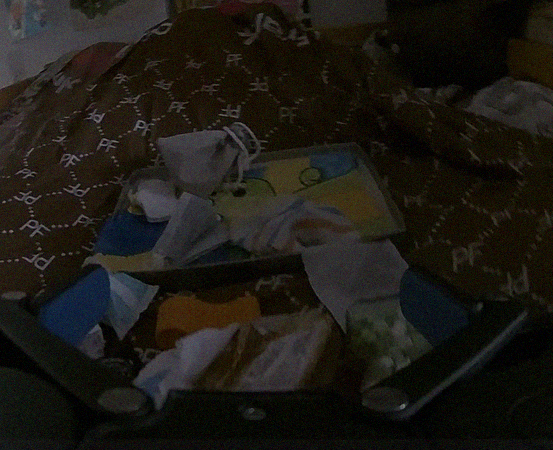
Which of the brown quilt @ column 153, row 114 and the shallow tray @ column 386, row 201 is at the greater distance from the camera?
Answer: brown quilt
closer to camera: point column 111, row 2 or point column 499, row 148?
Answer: point column 499, row 148
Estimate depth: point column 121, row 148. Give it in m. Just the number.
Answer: 0.736
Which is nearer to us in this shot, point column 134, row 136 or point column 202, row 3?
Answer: point column 134, row 136
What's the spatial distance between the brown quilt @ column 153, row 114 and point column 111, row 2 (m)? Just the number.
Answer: 0.637
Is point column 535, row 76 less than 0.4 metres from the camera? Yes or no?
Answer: No.
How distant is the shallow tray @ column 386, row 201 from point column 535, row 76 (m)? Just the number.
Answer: 0.335
